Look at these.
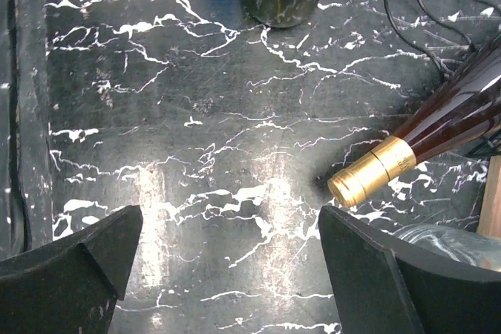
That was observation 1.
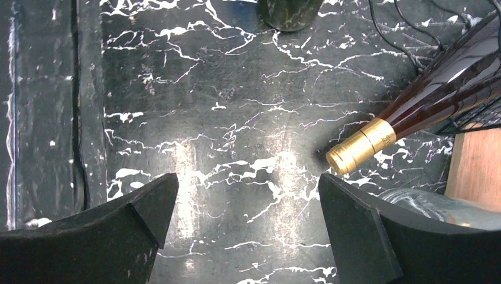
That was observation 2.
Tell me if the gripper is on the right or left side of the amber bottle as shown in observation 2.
left
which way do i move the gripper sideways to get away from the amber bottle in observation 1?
left
